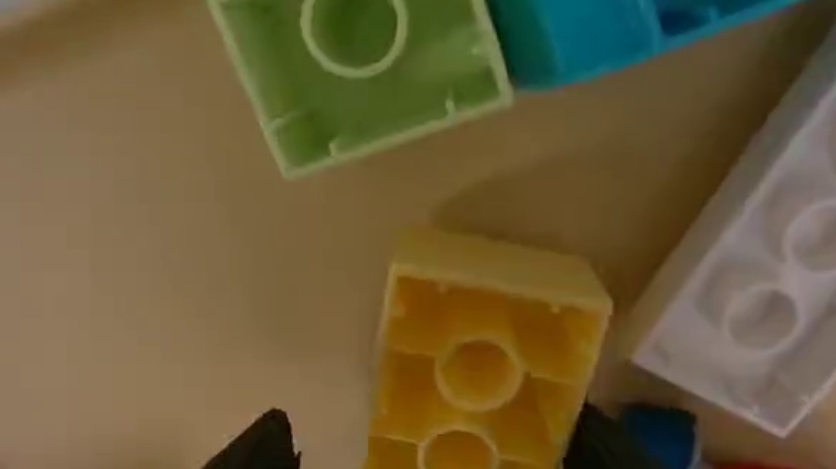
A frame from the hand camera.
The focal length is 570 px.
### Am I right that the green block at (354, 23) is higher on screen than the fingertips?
Yes

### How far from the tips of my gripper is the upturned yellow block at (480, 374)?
Approximately 0.6 inches

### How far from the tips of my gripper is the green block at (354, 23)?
Approximately 2.6 inches

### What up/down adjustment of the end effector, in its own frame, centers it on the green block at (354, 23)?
2.5 inches up

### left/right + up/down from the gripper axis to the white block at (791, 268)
2.3 inches right; 1.1 inches up

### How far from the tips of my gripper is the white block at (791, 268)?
Approximately 2.5 inches

